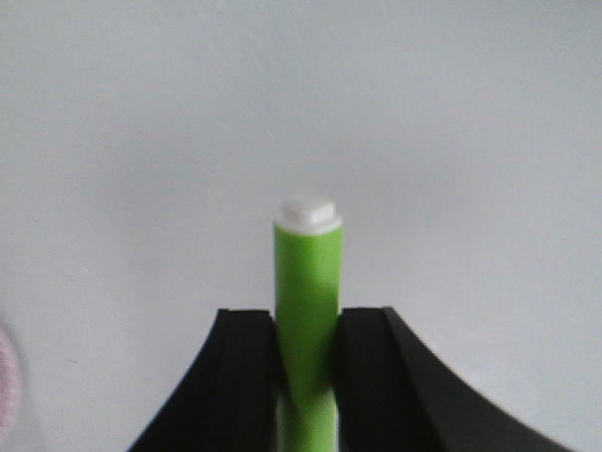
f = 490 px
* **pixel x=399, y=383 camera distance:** 8.8 centimetres.
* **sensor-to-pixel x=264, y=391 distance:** 8.5 centimetres.
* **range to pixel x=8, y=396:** 21.0 centimetres.
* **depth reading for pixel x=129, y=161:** 20.1 centimetres.
